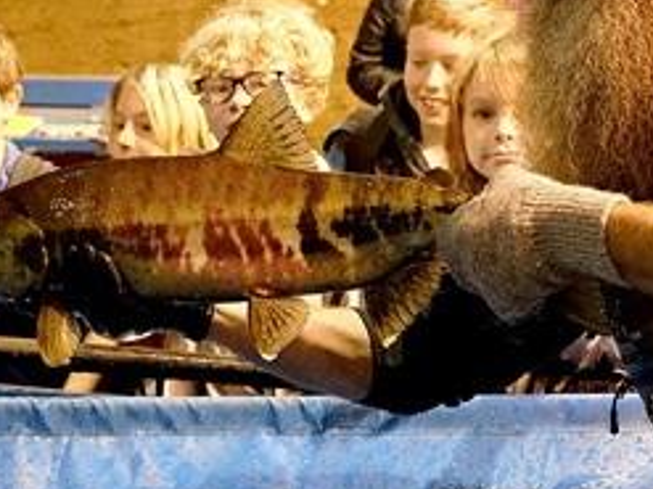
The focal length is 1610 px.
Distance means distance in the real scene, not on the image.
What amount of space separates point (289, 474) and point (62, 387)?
80 cm

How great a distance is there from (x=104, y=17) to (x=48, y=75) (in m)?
0.36

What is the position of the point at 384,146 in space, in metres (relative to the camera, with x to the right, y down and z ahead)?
(0.12, -0.20, 3.33)

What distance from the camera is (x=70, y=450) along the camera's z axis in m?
2.37

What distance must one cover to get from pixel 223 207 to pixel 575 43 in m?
0.41

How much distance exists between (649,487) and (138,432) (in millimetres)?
733

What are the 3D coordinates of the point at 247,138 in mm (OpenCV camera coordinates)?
(-79, -105, 1595)

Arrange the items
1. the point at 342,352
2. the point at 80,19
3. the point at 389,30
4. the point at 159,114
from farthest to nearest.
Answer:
the point at 80,19 > the point at 389,30 > the point at 159,114 > the point at 342,352

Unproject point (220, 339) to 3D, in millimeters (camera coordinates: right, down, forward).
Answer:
(-123, 111, 1873)

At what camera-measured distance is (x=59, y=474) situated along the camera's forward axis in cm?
234

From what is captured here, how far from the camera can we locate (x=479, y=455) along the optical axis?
237 centimetres

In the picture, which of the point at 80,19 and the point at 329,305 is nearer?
the point at 329,305

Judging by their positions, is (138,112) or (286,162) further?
(138,112)

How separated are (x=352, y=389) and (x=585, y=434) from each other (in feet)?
1.60

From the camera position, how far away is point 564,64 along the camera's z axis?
1708 millimetres

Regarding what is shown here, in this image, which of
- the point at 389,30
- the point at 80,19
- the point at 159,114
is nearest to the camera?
the point at 159,114

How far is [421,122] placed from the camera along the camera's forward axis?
327 cm

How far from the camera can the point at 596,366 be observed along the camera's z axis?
2.80 meters

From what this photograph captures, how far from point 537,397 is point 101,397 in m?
0.65

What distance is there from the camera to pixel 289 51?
321cm

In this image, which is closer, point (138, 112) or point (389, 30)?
point (138, 112)

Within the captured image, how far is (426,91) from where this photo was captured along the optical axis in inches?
126

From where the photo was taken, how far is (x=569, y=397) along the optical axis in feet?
7.88
